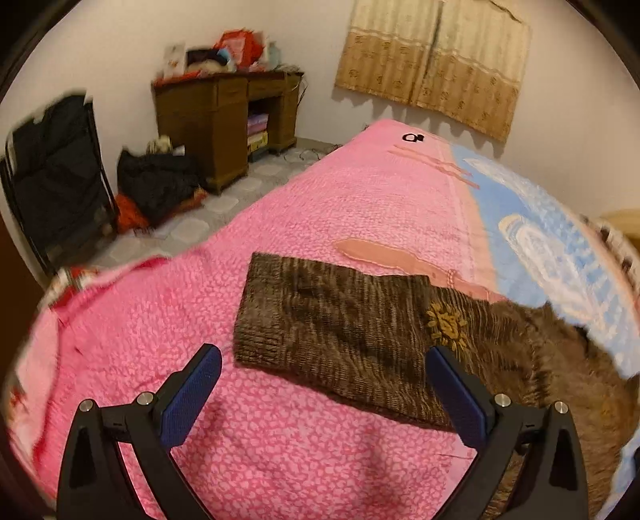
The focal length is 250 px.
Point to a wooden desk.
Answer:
(223, 120)

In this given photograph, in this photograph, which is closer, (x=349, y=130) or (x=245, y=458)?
(x=245, y=458)

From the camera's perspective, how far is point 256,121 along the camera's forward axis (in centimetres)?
148.0

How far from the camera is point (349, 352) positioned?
0.555 feet

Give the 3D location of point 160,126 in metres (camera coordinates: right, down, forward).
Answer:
(-1.064, -0.983, 1.146)

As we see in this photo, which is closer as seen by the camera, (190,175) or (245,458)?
(245,458)

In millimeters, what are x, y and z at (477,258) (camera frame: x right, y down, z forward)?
(236, -24, 315)

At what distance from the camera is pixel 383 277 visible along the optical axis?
0.23 m

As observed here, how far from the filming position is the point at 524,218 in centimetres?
50.9

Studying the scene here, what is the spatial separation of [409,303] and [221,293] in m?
0.17

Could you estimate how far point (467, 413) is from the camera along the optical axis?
6.3cm

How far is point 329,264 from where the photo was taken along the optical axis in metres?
0.23

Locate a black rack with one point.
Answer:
[51,172]

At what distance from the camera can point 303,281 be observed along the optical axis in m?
0.21

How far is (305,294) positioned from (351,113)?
2108 mm

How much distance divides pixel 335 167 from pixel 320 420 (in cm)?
43.4

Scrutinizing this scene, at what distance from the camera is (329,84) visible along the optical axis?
163.2 cm
